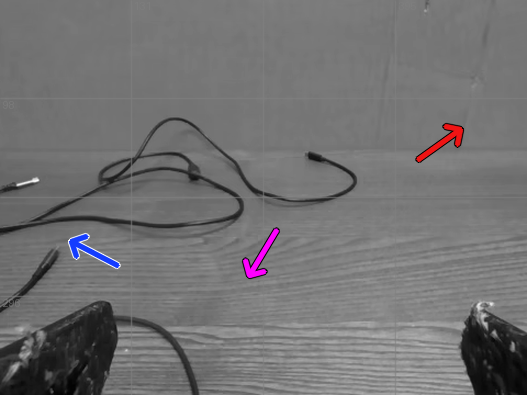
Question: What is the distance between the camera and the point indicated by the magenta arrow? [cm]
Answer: 35 centimetres

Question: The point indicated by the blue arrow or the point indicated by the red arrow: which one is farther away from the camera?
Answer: the point indicated by the red arrow

